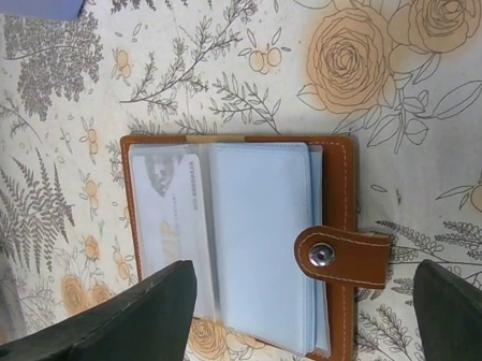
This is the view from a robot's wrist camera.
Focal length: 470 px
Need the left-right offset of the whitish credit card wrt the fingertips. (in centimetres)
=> 7.2 left
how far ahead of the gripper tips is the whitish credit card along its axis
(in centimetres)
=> 7.5
